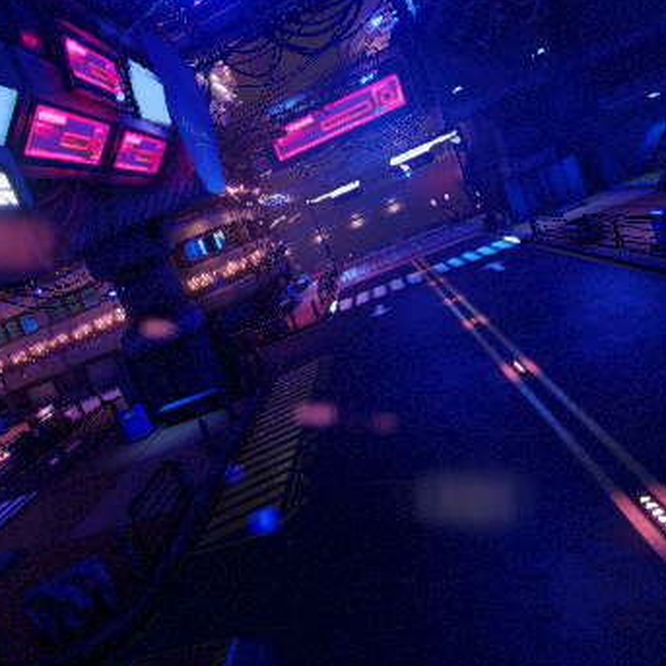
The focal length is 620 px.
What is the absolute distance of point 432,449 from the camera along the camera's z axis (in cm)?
1309

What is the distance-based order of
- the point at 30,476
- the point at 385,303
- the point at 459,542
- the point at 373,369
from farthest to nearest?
the point at 385,303, the point at 30,476, the point at 373,369, the point at 459,542

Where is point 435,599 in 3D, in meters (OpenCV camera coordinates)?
(1.29, 3.52, 8.36)

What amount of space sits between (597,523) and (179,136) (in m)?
17.7

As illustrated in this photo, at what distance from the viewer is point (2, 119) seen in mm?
11072

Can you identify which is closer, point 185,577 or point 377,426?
point 185,577

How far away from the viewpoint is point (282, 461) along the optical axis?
1541 cm

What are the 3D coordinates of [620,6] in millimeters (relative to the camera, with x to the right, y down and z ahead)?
(15585, -18209, 39458)

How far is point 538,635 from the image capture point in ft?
23.7

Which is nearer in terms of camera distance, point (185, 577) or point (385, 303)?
point (185, 577)

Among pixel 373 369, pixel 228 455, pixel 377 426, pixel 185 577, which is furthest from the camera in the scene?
pixel 373 369

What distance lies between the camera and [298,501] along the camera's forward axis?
12738mm

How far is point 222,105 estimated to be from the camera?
49.7 metres

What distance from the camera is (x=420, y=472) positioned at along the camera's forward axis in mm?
12207

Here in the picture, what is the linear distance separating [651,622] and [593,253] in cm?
1985

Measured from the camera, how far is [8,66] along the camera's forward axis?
11.0 meters

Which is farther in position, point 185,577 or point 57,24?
point 57,24

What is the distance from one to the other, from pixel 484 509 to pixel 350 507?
102 inches

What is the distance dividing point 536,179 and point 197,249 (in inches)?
826

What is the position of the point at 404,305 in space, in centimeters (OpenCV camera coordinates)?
(305, -118, 2996)

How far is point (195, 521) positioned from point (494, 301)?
1473cm

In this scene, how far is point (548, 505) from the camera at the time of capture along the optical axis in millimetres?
9727

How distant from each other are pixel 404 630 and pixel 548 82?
40.2m
